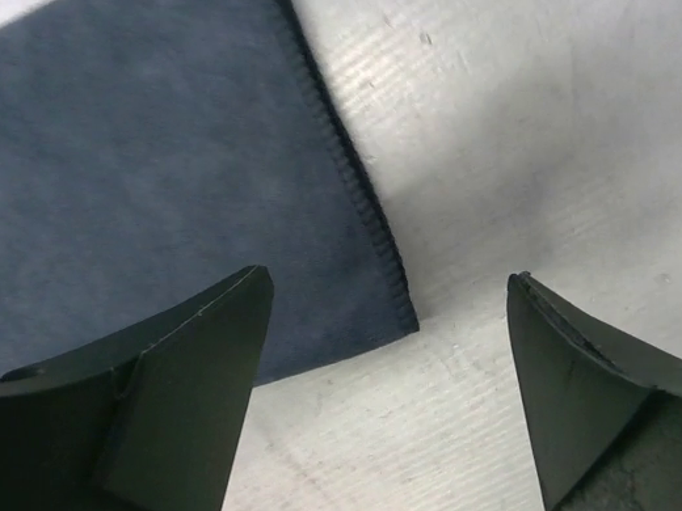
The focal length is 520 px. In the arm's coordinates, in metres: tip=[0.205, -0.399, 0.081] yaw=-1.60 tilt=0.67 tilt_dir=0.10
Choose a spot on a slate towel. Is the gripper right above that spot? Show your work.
Slate towel: at (168, 146)
Where the gripper would land: (409, 231)
Error right in the picture: about -0.102 m
Error up in the picture: about 0.033 m
Picture right, in the arm's axes = (cos(yaw), sin(yaw)) = (cos(-1.60), sin(-1.60)) = (-0.029, -1.000)
Picture up, in the arm's axes = (-sin(yaw), cos(yaw)) = (1.000, -0.029)
Move = error right * picture right + error up * picture up = -0.102 * (-0.029, -1.000) + 0.033 * (1.000, -0.029) = (0.036, 0.101) m
Target = tip + move = (0.205, -0.399) + (0.036, 0.101) = (0.241, -0.298) m
Length of the move = sqrt(0.036^2 + 0.101^2) = 0.107 m
Lined up (within 0.02 m)? 0.107 >= 0.02, so no
